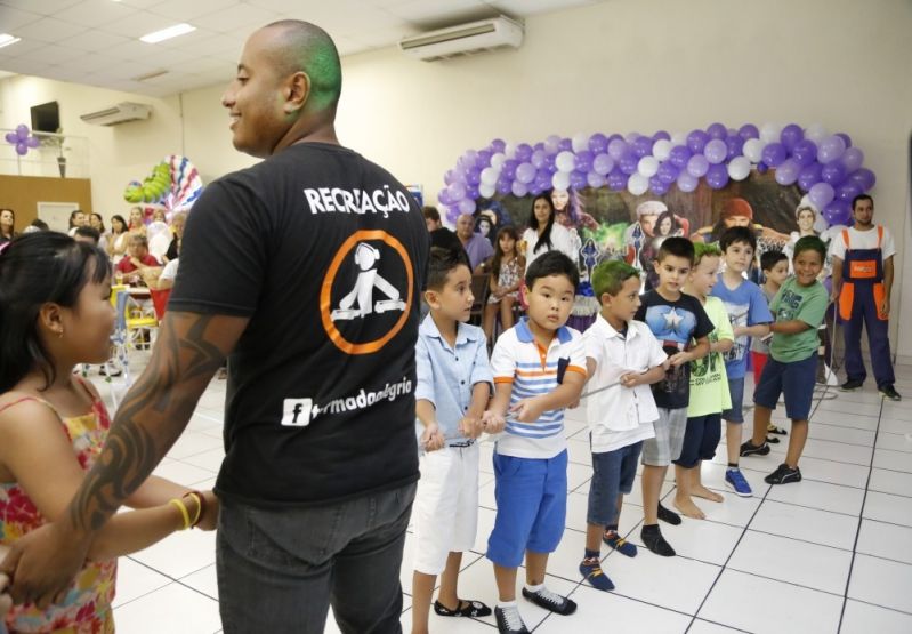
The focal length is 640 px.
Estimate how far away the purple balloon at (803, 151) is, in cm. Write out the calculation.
Endpoints: (794, 144), (816, 161)
Real size ≈ 23.6 cm
Size in pixels = √((816 − 794)² + (161 − 144)²) = 28 px
Distance = focal length × real size ÷ size in pixels = 640 × 23.6 ÷ 28 = 539.4 cm
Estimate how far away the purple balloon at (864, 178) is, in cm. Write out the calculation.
Endpoints: (856, 169), (872, 189)
Real size ≈ 21.3 cm
Size in pixels = √((872 − 856)² + (189 − 169)²) = 26 px
Distance = focal length × real size ÷ size in pixels = 640 × 21.3 ÷ 26 = 524.3 cm
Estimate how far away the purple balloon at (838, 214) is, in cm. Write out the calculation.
Endpoints: (822, 213), (850, 213)
Real size ≈ 23.7 cm
Size in pixels = 850 − 822 = 28 px
Distance = focal length × real size ÷ size in pixels = 640 × 23.7 ÷ 28 = 541.7 cm
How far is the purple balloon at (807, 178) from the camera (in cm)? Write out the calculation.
Endpoints: (797, 184), (821, 166)
Real size ≈ 26.2 cm
Size in pixels = √((821 − 797)² + (184 − 166)²) = 30 px
Distance = focal length × real size ÷ size in pixels = 640 × 26.2 ÷ 30 = 558.9 cm
